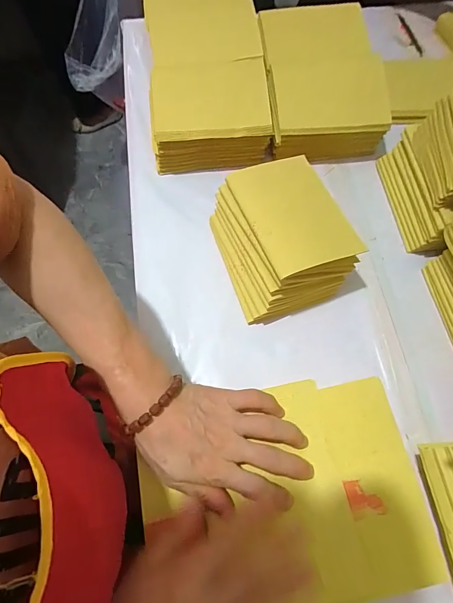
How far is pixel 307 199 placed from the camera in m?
0.452

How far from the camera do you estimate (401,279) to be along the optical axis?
0.521m

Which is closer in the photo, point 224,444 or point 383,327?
point 224,444

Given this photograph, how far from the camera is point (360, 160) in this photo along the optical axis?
59.3 centimetres

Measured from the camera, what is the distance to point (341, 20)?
543 millimetres

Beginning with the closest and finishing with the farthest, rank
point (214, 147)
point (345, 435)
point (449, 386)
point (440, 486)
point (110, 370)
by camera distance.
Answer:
point (110, 370)
point (345, 435)
point (440, 486)
point (449, 386)
point (214, 147)

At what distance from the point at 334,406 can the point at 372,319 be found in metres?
0.205

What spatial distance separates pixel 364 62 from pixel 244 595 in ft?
2.049

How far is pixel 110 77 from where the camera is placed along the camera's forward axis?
1.232m

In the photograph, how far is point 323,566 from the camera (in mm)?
276

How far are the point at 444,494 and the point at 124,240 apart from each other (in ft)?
4.789

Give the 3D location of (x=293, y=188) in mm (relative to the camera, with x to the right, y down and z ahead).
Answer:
(83, -140, 455)

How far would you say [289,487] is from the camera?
301mm

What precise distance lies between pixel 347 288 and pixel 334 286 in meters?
0.032

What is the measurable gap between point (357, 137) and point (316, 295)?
254 mm

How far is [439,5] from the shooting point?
74.8cm

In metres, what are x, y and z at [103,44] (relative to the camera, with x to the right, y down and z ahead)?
(-0.433, -0.903, 1.292)

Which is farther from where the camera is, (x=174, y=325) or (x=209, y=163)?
(x=209, y=163)

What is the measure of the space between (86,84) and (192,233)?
1020mm

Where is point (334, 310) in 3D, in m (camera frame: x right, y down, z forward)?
(0.143, 0.012, 0.489)

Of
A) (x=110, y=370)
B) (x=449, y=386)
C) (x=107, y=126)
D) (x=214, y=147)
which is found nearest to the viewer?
(x=110, y=370)

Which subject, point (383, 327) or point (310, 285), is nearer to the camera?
point (310, 285)

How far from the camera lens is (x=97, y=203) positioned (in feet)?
5.499
